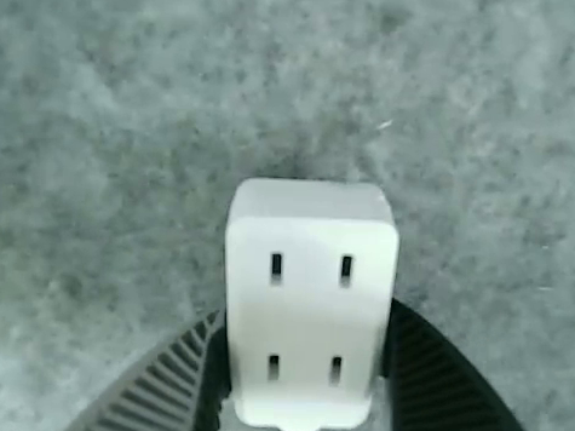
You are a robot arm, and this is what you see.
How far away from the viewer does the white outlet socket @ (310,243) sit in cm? Estimated at 9 centimeters.
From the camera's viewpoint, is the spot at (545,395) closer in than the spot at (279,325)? No.
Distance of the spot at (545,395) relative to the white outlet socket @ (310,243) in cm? I get 9 centimeters.
